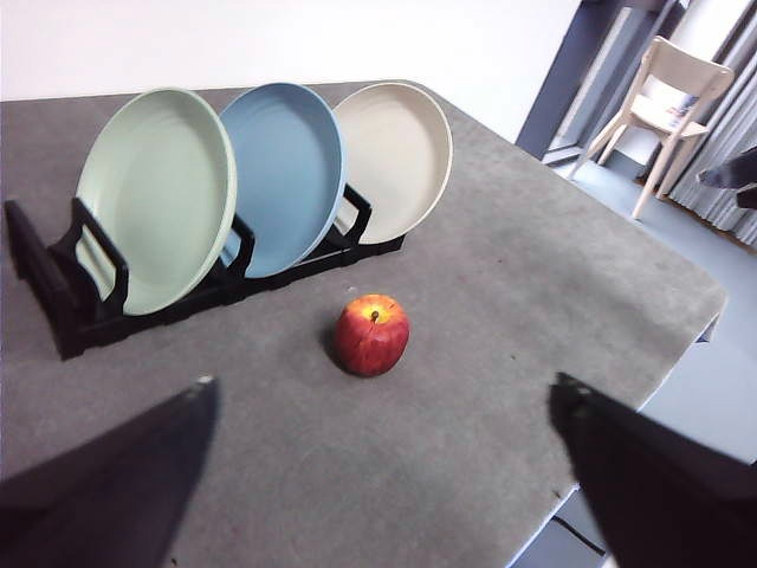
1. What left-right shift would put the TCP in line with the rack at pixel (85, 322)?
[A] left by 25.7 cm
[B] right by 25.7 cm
[A]
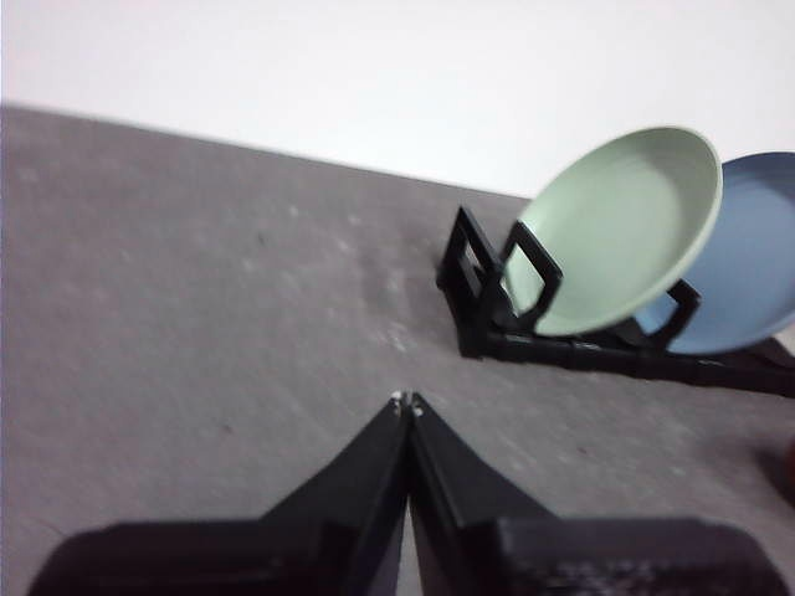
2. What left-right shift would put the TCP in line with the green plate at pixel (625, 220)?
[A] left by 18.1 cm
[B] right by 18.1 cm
[B]
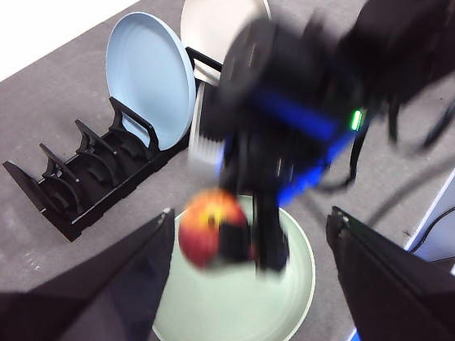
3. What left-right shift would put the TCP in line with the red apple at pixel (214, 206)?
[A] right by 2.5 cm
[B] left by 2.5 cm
[B]
